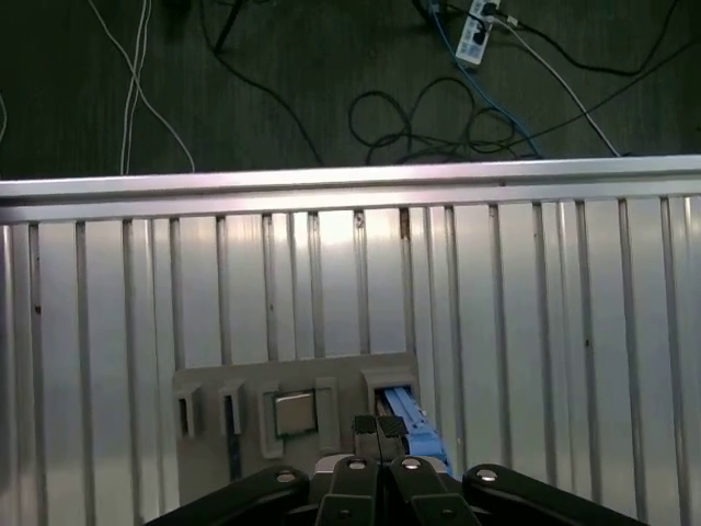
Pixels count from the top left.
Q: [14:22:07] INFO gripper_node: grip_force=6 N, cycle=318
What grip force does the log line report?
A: 6 N
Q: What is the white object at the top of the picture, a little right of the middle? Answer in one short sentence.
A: It looks like a power strip with a plug in it.
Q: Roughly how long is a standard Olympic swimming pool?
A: 50 metres
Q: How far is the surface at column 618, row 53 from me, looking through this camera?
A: 4.2 feet
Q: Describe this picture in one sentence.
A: A black gripper reaches over a grey fixture holding a few parts on a grooved metal surface, with loose cables lying on a dark floor beyond it.
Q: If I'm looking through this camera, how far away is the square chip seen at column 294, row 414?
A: 1.2 feet
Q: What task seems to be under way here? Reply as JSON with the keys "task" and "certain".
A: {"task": "handling a part at a grey fixture with a gripper", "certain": false}
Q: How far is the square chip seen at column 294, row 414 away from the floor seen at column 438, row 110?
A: 3.6 feet
